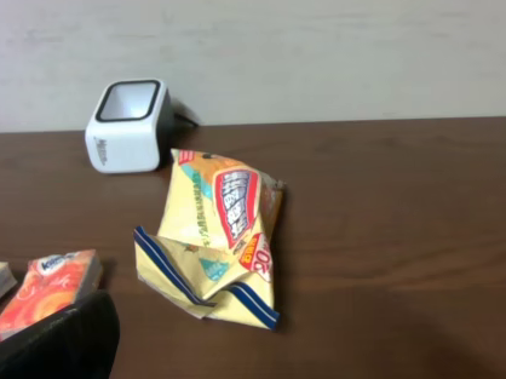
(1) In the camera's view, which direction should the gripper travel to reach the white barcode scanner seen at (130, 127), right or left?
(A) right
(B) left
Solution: B
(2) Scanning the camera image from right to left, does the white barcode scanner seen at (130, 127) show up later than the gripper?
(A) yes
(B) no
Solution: A
